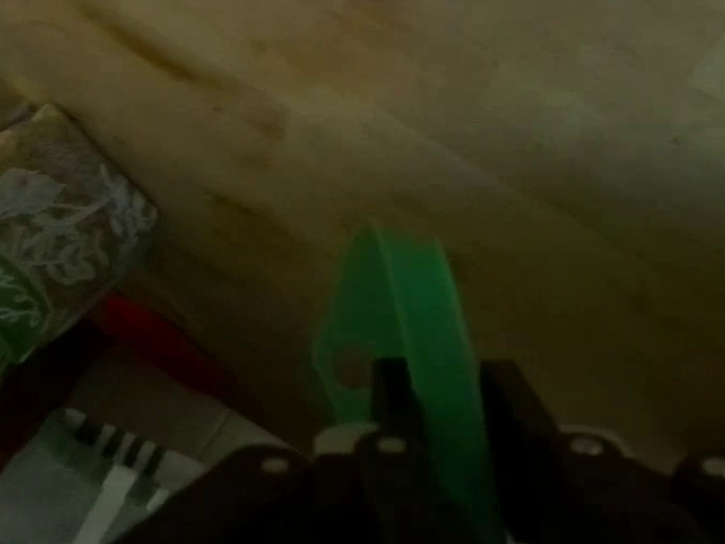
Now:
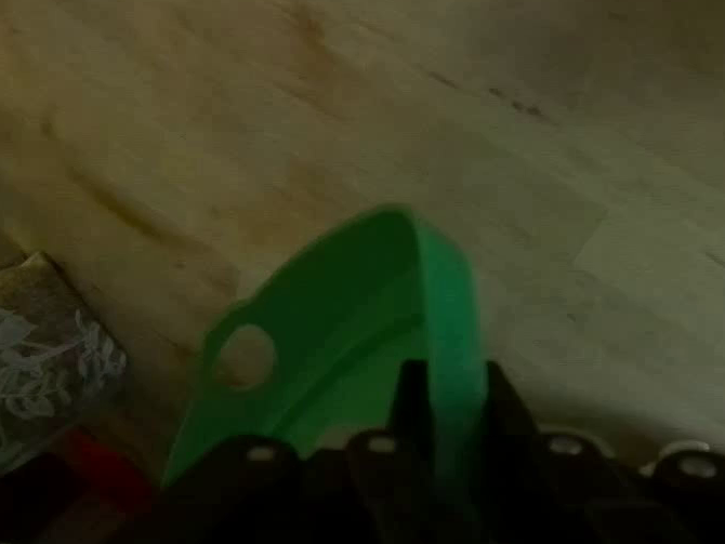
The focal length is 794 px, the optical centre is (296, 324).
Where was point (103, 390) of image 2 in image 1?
[137, 248]
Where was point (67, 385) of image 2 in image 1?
[104, 246]
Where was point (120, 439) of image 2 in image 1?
[152, 293]
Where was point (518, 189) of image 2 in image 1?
[630, 0]
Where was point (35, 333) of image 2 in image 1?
[63, 193]
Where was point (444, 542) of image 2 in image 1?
on the gripper
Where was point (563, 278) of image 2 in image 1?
[670, 98]
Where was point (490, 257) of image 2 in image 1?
[587, 80]
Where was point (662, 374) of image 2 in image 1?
out of view
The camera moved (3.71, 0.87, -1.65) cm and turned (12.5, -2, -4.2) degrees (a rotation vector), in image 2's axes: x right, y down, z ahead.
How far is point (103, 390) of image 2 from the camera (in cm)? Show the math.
In image 1: (137, 248)
Lens distortion: small
Without the rotation = (137, 248) rotated by (-12.5, 2, 4.2) degrees = (165, 411)
Shift in x = 165 − 103 = 62 px
Pixels from centre = 165 − 296 = -131 px
Depth = (focal length × move right − pixels from centre × move ahead) ÷ shift = (794 × 3.71 − (-131) × (-1.65)) ÷ 62 = (2945.74 − 216.15) ÷ 62 = 2729.59 ÷ 62 = 44.0 cm
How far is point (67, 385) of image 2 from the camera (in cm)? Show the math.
In image 1: (104, 246)
Lens distortion: small
Without the rotation = (104, 246) rotated by (-12.5, 2, 4.2) degrees = (133, 407)
Shift in x = 133 − 67 = 66 px
Pixels from centre = 133 − 296 = -163 px
Depth = (focal length × move right − pixels from centre × move ahead) ÷ shift = (794 × 3.71 − (-163) × (-1.65)) ÷ 66 = (2945.74 − 268.95) ÷ 66 = 2676.79 ÷ 66 = 40.6 cm
